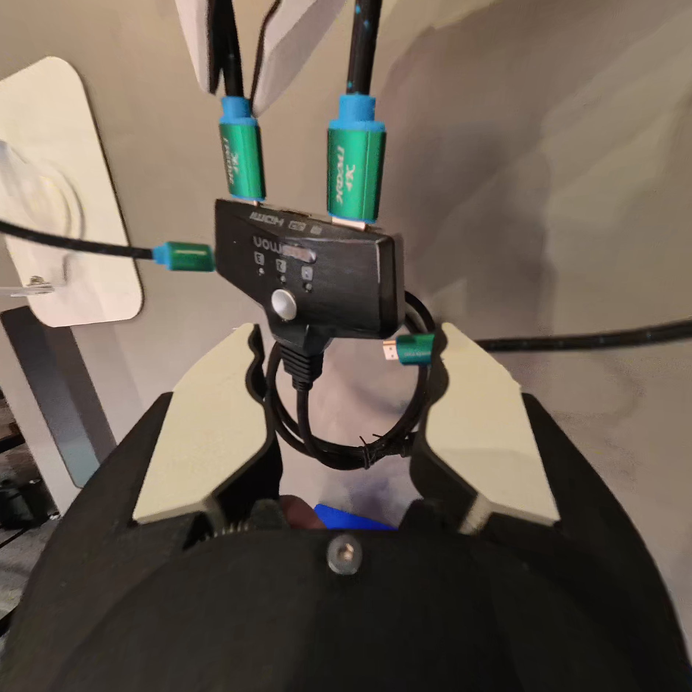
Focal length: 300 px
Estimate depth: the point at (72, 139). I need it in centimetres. approx. 27.3 cm
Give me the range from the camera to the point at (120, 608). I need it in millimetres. approx. 44 mm
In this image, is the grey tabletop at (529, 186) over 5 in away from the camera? yes
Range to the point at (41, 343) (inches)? approx. 14.4 in
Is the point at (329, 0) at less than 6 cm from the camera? no
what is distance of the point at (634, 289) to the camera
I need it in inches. approx. 7.4 in
